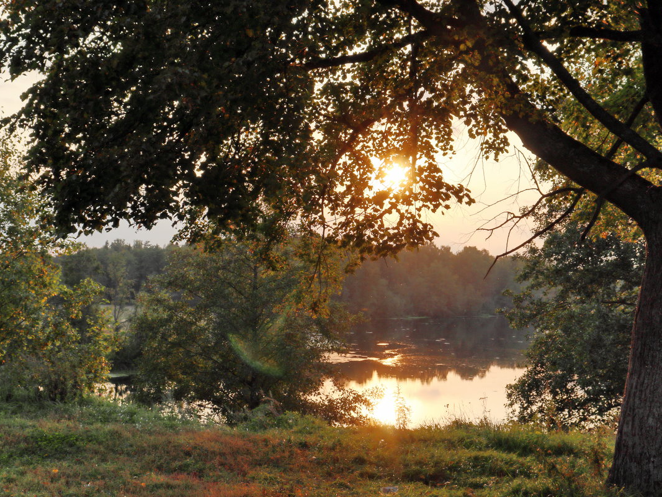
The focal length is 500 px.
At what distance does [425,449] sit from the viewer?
7.74 metres

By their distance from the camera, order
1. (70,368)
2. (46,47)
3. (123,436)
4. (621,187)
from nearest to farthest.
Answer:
(46,47)
(621,187)
(123,436)
(70,368)

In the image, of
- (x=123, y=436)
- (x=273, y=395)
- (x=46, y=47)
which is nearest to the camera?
(x=46, y=47)

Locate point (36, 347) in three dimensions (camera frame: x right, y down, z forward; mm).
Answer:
(-8992, 3027, 15598)

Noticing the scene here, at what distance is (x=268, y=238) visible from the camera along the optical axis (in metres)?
8.89

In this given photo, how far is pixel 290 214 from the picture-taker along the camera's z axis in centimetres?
841

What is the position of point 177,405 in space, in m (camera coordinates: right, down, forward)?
(-5.43, 5.57, 17.95)

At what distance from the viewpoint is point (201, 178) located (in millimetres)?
5422

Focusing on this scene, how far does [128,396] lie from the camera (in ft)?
66.5

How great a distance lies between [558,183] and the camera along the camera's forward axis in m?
12.1

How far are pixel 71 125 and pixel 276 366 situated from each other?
57.6 feet

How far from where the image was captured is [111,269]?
65580 mm

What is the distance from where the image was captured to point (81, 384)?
1439 cm

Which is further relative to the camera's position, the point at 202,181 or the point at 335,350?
the point at 335,350

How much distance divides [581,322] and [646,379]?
1167cm

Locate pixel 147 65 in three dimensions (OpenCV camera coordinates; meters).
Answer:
(-1.95, -1.94, 5.39)

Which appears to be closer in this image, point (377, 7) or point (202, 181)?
point (202, 181)

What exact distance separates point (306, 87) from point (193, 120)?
1.26 metres

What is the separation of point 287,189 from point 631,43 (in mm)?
6660

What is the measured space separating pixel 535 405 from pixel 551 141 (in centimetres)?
1483

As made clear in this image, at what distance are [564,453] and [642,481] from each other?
235 centimetres

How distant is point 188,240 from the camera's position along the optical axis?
840 centimetres
